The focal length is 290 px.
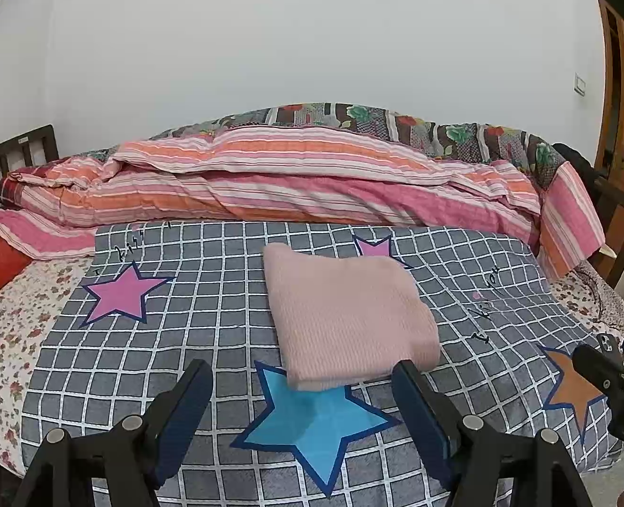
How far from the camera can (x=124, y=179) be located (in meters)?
0.573

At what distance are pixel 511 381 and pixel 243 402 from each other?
13.47 inches

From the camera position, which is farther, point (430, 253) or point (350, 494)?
point (430, 253)

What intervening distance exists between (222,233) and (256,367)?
1.016 ft

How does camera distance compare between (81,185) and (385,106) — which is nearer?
(81,185)

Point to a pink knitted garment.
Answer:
(347, 312)

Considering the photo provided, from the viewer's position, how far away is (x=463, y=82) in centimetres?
66.8

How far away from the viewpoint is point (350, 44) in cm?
64.5

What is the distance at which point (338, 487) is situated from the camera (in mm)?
208

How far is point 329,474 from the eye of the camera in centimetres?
21.7

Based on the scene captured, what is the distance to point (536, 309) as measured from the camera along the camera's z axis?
435 mm

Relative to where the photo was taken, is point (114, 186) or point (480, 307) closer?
point (480, 307)

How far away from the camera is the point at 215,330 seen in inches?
14.42

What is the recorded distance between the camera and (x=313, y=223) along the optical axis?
591 mm

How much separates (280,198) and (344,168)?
0.466 ft

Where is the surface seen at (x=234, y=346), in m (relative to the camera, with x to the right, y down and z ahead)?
(-0.097, 0.115, 0.345)

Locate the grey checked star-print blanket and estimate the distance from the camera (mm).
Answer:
(193, 338), 349 mm

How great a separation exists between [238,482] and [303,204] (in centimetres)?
50.5

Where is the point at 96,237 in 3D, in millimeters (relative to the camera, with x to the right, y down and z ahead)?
(-459, -50, 503)
